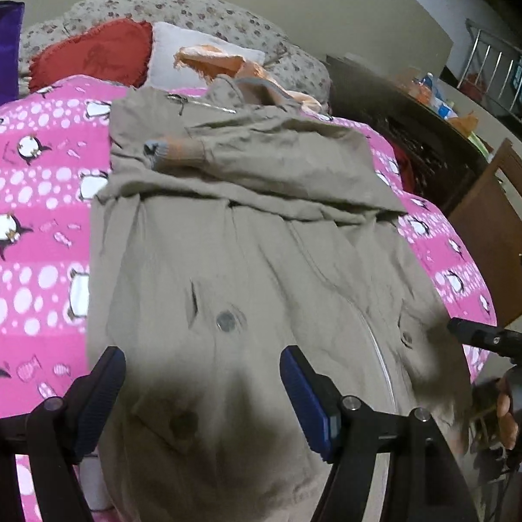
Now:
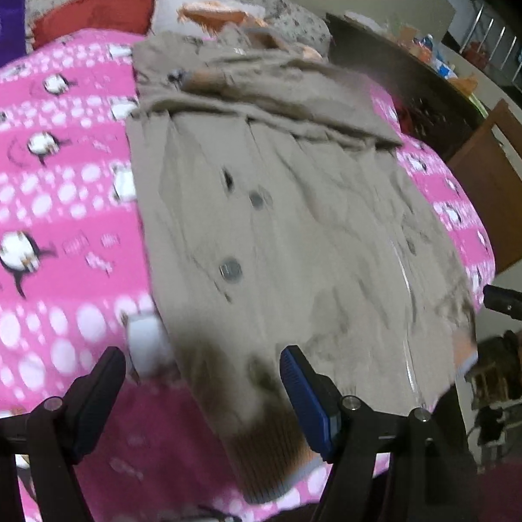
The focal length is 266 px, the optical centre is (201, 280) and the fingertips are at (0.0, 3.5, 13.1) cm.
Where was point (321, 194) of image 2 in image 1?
[308, 307]
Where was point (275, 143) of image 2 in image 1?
[260, 235]
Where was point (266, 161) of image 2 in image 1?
[245, 263]
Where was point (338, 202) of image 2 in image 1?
[326, 316]
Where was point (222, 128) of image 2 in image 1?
[198, 218]
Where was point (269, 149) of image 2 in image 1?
[251, 245]
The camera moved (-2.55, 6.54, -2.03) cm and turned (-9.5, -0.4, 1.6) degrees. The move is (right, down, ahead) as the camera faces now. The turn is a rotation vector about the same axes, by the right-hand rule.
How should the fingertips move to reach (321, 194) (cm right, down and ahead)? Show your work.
Match in image 1: (308, 307)
Lens distortion: too large to triangulate
Depth by eye ≈ 22.7 cm
Right of the camera ≈ 11.5 cm
Down from the camera ≈ -8.2 cm
Offset = (right, down, depth) − fingertips = (11.5, -8.2, 22.7) − (0.0, 3.5, 13.1) = (11.5, -11.7, 9.6) cm
Would closing now pinch that exact spot? no
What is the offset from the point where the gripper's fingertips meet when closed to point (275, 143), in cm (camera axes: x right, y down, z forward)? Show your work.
Match in image 1: (260, 235)
Lens distortion: too large to triangulate
Depth by eye ≈ 25.8 cm
Right of the camera ≈ 8.2 cm
Down from the camera ≈ -15.0 cm
Offset = (right, down, depth) − fingertips = (8.2, -15.0, 25.8) − (0.0, 3.5, 13.1) = (8.2, -18.5, 12.7) cm
Would closing now pinch that exact spot? no
